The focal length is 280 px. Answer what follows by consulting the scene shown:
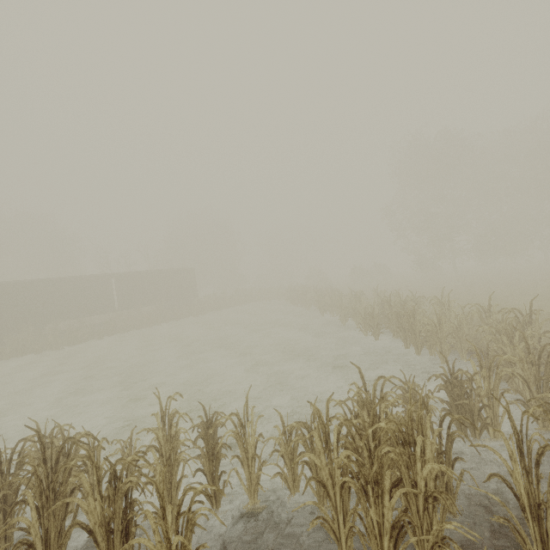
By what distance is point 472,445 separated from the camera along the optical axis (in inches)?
128

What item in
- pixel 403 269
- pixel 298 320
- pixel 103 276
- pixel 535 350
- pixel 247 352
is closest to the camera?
pixel 535 350

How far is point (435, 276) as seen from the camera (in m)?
33.8

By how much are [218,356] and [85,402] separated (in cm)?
592

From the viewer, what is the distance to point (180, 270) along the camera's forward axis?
32438 millimetres

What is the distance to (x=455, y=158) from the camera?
2916 cm

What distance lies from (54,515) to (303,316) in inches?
749

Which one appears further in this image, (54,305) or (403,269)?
(403,269)

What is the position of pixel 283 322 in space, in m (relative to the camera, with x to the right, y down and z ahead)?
(0.62, 3.60, 20.75)

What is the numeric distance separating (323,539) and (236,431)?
1.80 m

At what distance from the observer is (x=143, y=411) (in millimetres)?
9156

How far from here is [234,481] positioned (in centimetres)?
514

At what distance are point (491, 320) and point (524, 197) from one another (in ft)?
97.3

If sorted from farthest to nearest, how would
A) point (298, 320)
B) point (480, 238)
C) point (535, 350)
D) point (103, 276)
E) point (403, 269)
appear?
point (403, 269)
point (480, 238)
point (103, 276)
point (298, 320)
point (535, 350)

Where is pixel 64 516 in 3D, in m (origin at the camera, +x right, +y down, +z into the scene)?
(-2.91, 3.33, 3.80)

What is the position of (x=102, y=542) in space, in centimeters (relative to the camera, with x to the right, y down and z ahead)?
(-199, 310, 318)

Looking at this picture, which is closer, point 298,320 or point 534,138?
point 298,320

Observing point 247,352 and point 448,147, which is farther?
point 448,147
